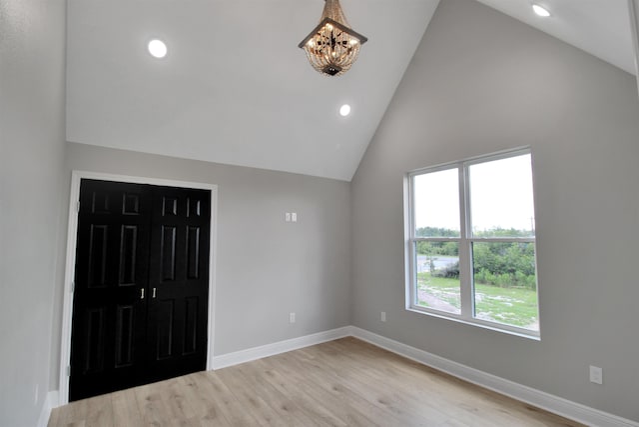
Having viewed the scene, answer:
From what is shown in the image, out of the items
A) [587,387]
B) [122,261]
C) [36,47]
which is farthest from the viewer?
[122,261]

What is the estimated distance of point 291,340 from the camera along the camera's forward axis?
4.19 m

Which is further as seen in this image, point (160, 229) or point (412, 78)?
point (412, 78)

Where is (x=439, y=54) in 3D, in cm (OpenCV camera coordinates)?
(145, -191, 371)

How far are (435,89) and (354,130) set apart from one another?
3.76 ft

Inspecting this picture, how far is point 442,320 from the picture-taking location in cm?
357

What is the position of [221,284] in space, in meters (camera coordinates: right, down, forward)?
(-1.17, 0.84, 3.66)

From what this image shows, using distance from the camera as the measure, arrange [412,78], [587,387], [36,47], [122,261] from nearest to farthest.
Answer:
[36,47]
[587,387]
[122,261]
[412,78]

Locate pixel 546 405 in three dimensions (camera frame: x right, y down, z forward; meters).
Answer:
(1.99, 1.68, 2.70)

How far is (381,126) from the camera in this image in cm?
447

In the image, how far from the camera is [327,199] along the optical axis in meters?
4.74

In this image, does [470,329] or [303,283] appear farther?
[303,283]

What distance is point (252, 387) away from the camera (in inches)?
123

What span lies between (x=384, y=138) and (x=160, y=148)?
2896 millimetres

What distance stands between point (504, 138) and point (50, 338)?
15.2 feet

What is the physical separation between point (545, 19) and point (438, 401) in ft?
11.0

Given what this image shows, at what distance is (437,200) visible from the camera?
3.85m

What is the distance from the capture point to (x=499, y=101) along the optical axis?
318 centimetres

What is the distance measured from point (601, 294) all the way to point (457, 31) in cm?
299

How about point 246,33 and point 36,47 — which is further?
point 246,33

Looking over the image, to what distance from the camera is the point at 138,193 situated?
3.25 metres

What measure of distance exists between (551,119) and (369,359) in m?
3.22

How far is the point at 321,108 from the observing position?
386 centimetres
